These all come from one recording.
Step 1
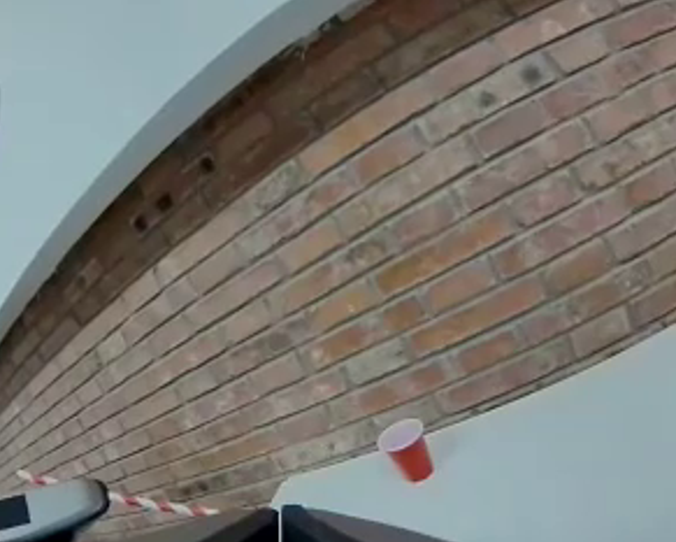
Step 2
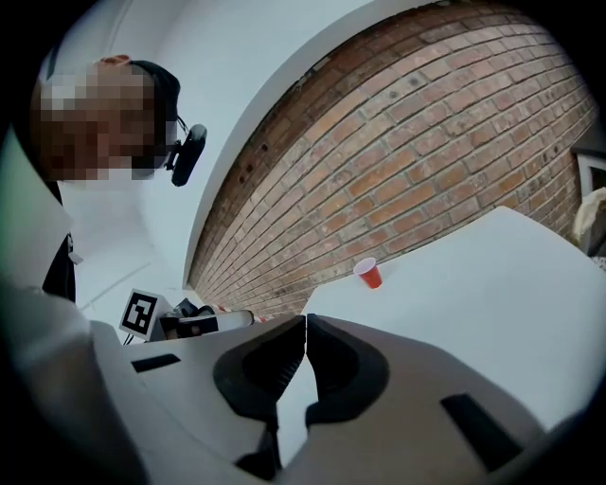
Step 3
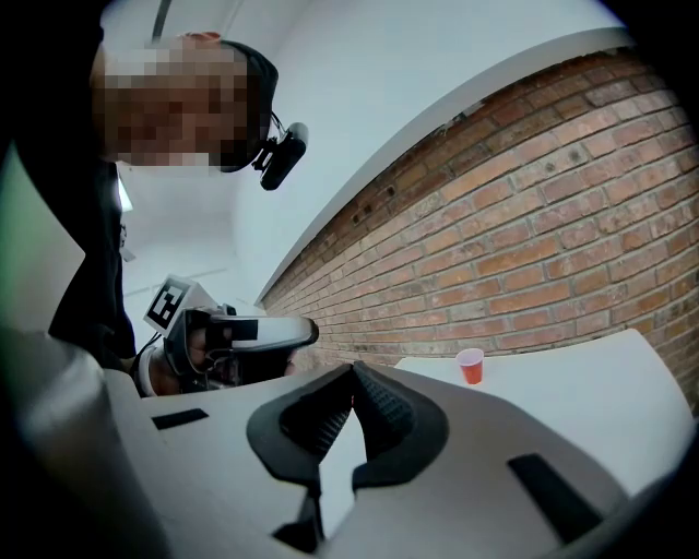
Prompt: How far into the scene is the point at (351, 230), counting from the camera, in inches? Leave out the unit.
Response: 29

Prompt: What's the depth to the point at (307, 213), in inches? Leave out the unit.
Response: 27

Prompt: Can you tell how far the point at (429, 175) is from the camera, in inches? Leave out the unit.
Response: 17

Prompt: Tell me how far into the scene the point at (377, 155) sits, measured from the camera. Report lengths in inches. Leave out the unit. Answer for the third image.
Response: 16

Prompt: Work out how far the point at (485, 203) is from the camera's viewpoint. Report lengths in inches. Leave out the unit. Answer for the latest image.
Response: 14

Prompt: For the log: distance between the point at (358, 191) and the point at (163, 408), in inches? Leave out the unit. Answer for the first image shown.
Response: 26

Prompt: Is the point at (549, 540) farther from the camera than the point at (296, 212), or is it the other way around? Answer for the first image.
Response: point at (296, 212)

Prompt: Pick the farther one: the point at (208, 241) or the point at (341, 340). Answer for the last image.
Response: point at (208, 241)

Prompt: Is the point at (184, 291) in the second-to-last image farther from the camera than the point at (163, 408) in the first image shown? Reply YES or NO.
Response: YES

